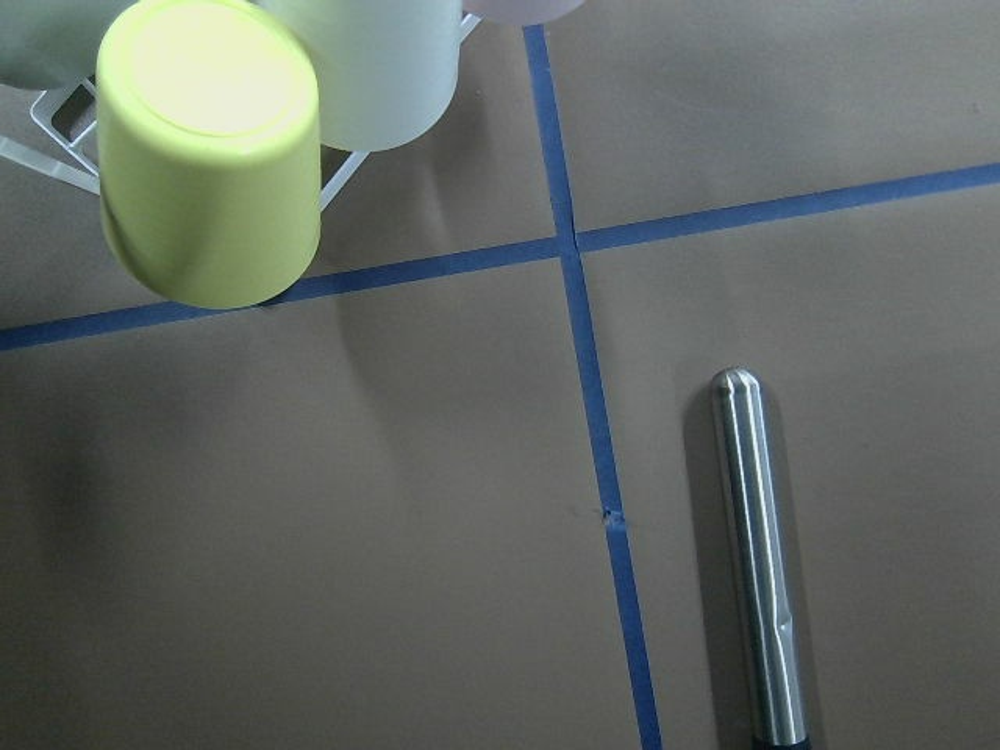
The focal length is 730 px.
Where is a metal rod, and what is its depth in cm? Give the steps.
Pixel: (741, 430)
Opposite edges: (735, 562), (782, 556)
Size in pixels = sqrt((782 - 735)^2 + (562 - 556)^2) = 47 px
Actual size ≈ 2.1 cm
Distance = focal length * actual size / size in pixels = 730 * 2.1 / 47 = 32.6 cm
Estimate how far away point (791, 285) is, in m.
0.347
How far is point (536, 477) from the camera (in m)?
0.348
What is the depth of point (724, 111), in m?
0.346
